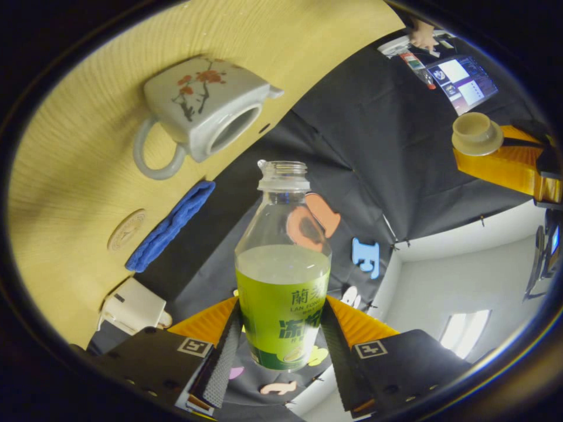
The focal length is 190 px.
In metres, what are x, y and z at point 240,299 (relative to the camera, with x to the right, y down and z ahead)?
(-0.029, 0.070, 0.116)

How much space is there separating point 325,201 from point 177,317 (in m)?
0.96

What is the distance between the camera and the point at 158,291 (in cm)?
51.5

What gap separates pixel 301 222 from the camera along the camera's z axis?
0.11 meters

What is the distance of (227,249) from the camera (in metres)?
0.70

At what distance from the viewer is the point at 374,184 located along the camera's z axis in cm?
116.6

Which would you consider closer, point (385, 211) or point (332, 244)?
point (332, 244)

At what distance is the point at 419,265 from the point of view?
88.07 inches

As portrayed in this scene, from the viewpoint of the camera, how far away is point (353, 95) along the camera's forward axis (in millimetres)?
696

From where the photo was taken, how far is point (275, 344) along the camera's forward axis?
0.334 feet

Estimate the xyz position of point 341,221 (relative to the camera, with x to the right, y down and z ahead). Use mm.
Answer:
(352, 68, 1073)

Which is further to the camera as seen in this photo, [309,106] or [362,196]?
[362,196]

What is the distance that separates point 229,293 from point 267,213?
686mm

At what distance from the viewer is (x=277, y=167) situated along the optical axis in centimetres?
11.5

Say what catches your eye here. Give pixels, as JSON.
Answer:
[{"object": "teapot lid", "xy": [475, 133]}, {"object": "coaster", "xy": [126, 230]}, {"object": "water bottle", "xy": [282, 258]}]

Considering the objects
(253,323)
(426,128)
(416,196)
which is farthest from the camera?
(416,196)

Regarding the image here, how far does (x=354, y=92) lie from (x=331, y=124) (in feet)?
0.91

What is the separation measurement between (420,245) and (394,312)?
114.0 cm
